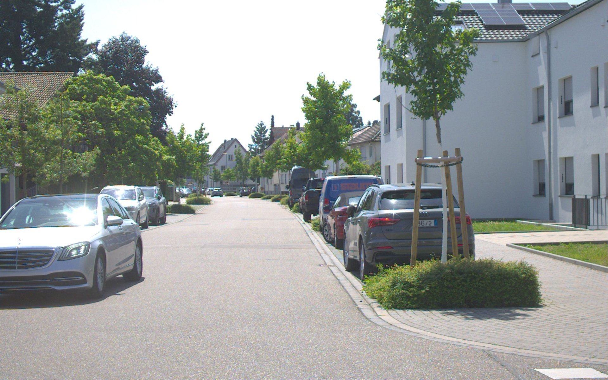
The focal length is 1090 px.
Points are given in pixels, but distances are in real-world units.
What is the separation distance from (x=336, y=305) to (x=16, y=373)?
241 inches

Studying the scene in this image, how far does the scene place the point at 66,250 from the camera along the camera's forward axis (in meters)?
15.0

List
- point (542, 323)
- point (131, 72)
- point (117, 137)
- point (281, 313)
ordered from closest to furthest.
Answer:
point (542, 323)
point (281, 313)
point (117, 137)
point (131, 72)

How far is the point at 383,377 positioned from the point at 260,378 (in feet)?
3.19

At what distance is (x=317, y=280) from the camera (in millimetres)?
18676

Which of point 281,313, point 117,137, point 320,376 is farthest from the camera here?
point 117,137

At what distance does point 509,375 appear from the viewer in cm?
880

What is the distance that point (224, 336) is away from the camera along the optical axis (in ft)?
37.0

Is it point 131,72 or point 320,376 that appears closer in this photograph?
point 320,376

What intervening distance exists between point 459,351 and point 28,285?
7.16 metres

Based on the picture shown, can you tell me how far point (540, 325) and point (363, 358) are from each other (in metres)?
3.10

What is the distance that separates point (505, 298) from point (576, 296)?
6.34 feet

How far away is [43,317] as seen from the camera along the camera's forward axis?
43.4 ft

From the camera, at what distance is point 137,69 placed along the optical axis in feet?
252

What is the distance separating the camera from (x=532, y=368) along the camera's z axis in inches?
362

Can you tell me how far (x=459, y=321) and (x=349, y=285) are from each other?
17.9 feet

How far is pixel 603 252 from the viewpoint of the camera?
75.0 ft

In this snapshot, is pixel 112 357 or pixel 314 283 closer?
pixel 112 357

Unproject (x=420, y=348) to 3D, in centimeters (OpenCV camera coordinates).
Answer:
(113, 154, 1038)

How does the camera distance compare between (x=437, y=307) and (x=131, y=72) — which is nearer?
(x=437, y=307)

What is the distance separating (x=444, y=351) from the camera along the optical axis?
33.5ft

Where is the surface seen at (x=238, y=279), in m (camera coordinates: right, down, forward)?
(-1.09, 1.60, 18.63)

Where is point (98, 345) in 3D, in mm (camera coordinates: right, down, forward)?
(-1992, 1543, 10616)
